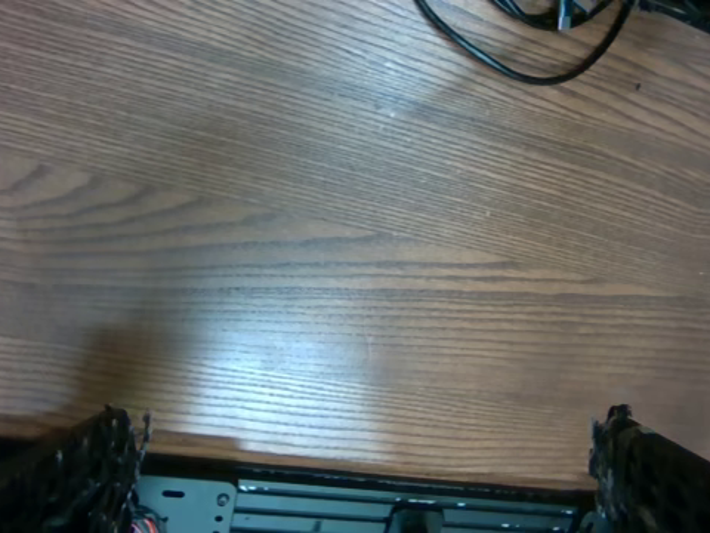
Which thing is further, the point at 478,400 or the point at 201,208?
the point at 478,400

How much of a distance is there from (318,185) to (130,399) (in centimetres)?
20.9

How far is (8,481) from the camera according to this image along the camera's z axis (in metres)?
0.067

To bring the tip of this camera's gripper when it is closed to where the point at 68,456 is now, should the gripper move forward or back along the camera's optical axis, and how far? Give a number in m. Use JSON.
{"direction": "back", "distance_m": 0.018}

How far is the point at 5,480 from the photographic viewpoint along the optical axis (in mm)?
67

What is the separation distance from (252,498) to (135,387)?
0.124 metres

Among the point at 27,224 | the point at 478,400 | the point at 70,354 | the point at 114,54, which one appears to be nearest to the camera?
the point at 114,54

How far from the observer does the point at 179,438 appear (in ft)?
1.222

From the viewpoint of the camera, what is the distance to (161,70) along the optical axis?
28.8 cm

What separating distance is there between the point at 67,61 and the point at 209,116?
0.082 metres

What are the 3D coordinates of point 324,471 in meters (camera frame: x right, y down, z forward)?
(-0.025, 0.169, 0.398)

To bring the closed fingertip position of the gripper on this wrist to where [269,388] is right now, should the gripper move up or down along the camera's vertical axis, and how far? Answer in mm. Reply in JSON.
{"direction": "down", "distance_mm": 59}

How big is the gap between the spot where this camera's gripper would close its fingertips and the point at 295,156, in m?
0.245

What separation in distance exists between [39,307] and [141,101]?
15.5 centimetres

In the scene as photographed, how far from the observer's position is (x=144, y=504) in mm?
358

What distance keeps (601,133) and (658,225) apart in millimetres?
92

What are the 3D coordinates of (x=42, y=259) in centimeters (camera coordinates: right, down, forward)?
(-20.2, -0.4, 31.6)

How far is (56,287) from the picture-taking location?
0.324 metres

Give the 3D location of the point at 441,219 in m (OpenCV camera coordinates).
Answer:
(0.061, -0.033, 0.338)

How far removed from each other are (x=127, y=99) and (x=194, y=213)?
77 millimetres

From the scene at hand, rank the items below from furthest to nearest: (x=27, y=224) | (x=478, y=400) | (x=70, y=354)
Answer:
(x=478, y=400), (x=70, y=354), (x=27, y=224)

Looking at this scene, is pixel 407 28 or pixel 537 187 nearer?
pixel 407 28

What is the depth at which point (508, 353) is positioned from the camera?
382 mm

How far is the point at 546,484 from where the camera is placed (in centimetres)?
43.3

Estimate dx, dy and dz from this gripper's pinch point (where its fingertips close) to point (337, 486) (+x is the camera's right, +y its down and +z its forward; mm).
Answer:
(-16, 142, 290)

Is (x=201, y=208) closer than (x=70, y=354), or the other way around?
(x=201, y=208)

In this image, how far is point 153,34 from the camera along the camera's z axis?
0.922ft
